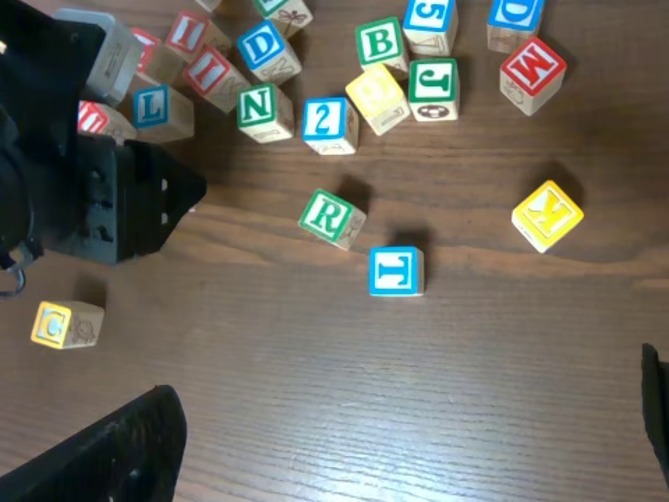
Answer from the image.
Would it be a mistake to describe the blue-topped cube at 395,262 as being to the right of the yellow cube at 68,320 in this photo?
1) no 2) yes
1
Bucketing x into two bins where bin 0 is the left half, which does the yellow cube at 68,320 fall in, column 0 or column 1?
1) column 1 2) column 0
2
